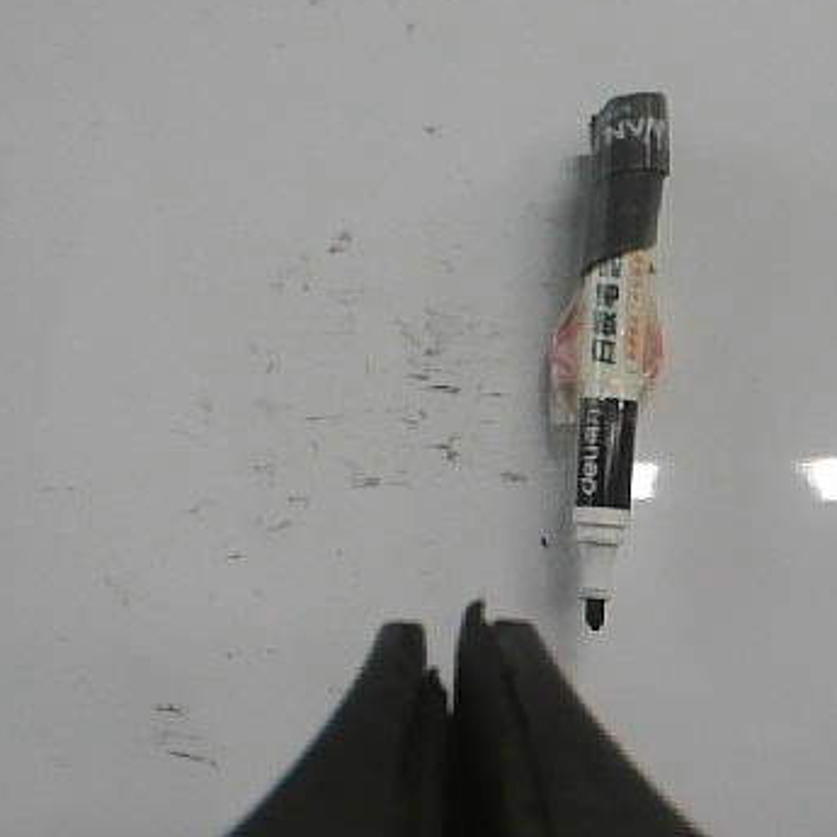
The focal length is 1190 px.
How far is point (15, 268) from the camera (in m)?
0.339
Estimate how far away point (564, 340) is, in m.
0.324
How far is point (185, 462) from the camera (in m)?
0.332
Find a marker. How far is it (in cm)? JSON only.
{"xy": [615, 331], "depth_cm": 30.9}
